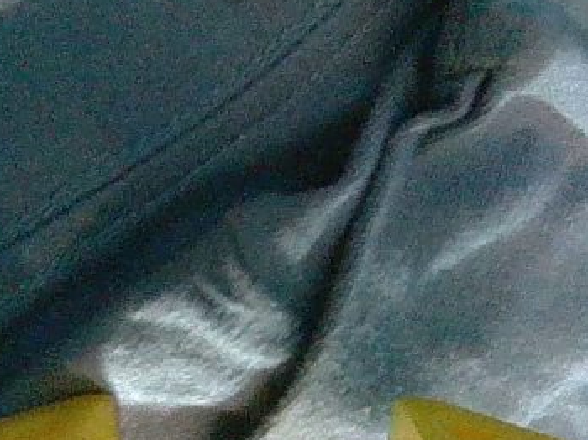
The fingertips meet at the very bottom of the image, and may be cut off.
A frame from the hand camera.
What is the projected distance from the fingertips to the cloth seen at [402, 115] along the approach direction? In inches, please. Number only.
0.8

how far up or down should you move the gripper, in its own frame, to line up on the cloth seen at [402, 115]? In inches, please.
up: 1.6

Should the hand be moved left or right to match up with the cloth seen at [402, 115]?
right

